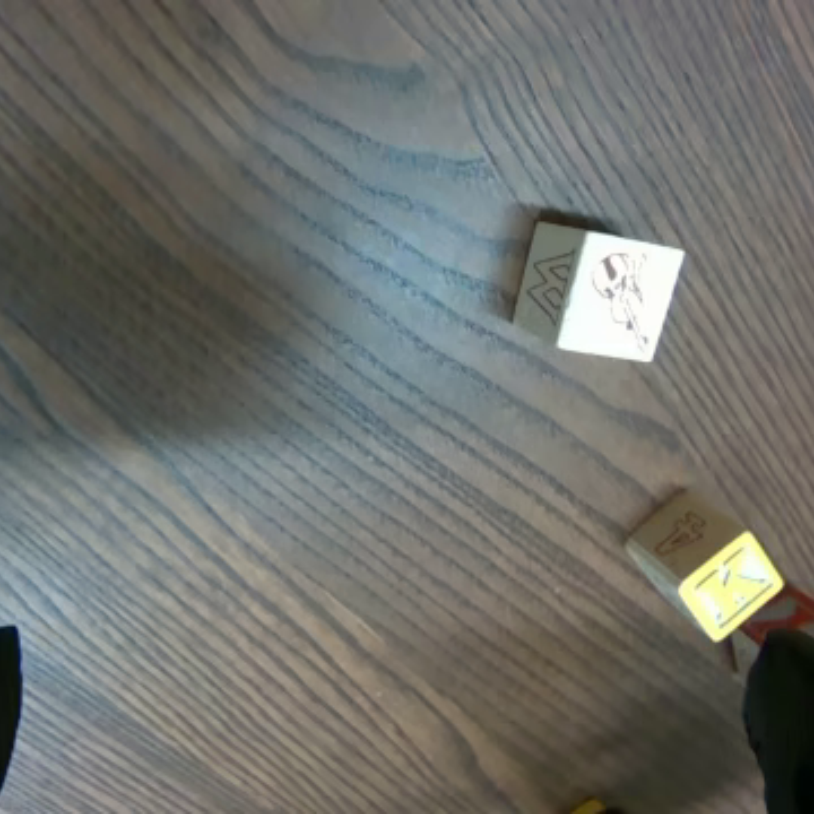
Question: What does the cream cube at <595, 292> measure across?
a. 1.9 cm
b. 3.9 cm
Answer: b

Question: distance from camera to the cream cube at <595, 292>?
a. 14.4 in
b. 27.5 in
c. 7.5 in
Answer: c

